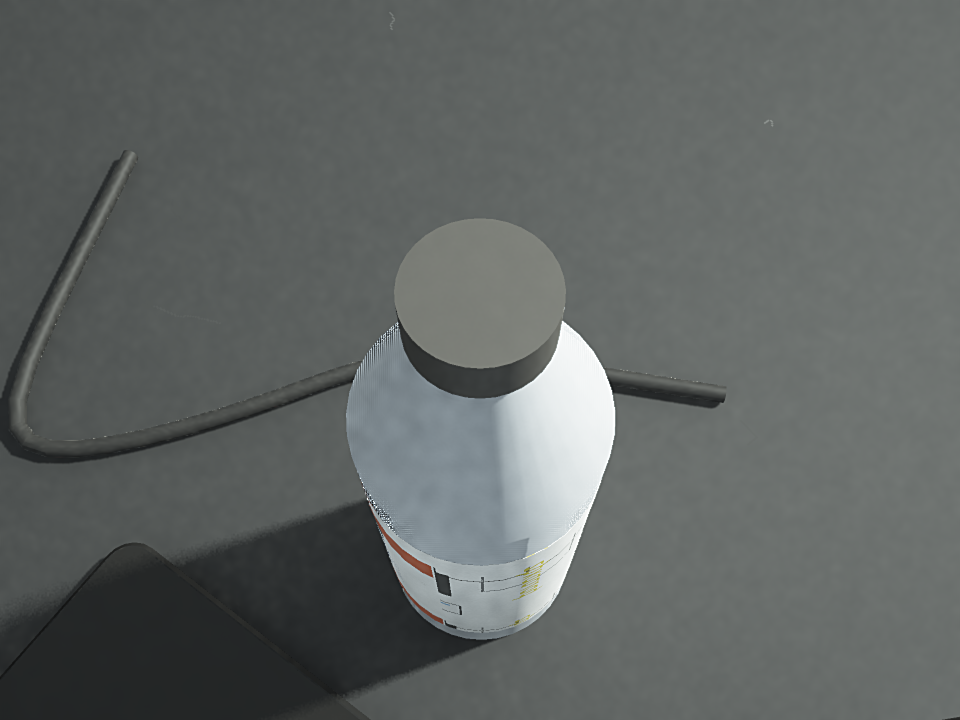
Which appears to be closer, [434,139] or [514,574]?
[514,574]

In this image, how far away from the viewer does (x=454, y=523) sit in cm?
19.7

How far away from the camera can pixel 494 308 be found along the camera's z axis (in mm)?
161

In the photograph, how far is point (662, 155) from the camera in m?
0.406

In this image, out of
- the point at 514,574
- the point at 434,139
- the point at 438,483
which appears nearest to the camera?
the point at 438,483

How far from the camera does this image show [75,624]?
1.027 ft

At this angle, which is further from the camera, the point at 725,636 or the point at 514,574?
the point at 725,636

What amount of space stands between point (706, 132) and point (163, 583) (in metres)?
0.288

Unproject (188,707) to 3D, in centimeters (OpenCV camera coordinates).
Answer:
(-9.4, 11.3, 30.2)

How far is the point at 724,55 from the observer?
43.0cm

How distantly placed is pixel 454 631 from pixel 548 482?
5.37 inches

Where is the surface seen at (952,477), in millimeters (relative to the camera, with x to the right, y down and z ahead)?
(174, 43, 343)

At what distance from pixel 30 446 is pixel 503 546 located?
22.1cm

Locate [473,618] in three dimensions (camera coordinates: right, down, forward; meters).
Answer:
(-0.002, 0.078, 0.282)

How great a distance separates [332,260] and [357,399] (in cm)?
18.5

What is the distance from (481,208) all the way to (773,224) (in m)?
0.123

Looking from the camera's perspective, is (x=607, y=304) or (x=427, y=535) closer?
(x=427, y=535)

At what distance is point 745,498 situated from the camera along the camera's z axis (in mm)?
340

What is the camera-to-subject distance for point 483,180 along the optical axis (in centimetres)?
40.0

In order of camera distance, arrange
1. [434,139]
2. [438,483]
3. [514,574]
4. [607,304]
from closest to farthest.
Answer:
[438,483], [514,574], [607,304], [434,139]

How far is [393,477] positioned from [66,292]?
234 mm

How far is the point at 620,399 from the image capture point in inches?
14.03

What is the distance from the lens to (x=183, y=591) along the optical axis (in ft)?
1.042
